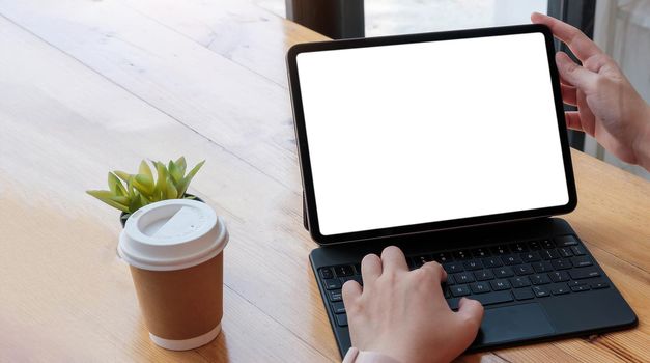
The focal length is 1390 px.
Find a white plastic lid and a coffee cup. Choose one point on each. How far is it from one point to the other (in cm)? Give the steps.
White plastic lid: at (172, 235), depth ≈ 110.7 cm
Coffee cup: at (177, 270), depth ≈ 110.0 cm
Gap in the image plane ≈ 2.7 cm
Depth gap = 110.7 - 110.0 = 0.7 cm
Total distance = √(gap in the image plane² + depth gap²) = √(2.7² + 0.7²) = 2.8 cm
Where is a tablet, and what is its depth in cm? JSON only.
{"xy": [430, 131], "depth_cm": 125.7}
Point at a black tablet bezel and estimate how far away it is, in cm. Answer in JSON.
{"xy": [441, 223], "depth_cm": 125.2}
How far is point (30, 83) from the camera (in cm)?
159.5
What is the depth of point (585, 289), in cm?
120.5
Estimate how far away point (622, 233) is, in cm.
129.1
